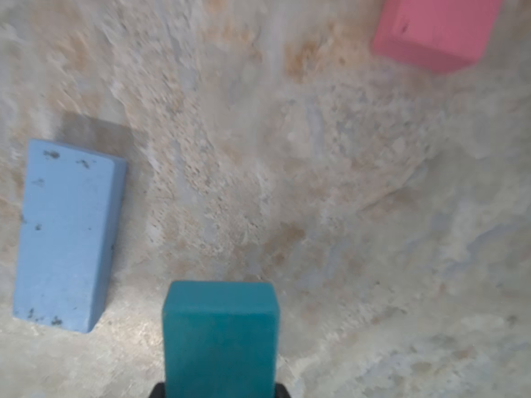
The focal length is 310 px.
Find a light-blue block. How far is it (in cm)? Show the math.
Location: (67, 237)
Edge pixels: (52, 326), (79, 148)
Size in pixels = √((79 − 52)² + (326 − 148)²) = 180 px
True size ≈ 5.8 cm
Depth = focal length × true size ÷ size in pixels = 310 × 5.8 ÷ 180 = 10.0 cm
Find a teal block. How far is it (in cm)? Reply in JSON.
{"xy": [221, 331], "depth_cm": 7.6}
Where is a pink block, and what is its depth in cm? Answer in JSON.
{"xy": [439, 10], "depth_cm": 8.8}
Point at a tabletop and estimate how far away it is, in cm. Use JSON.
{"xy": [420, 284], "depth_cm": 12.0}
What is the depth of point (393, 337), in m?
0.125
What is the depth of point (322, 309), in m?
0.122
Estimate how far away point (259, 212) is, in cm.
11.4
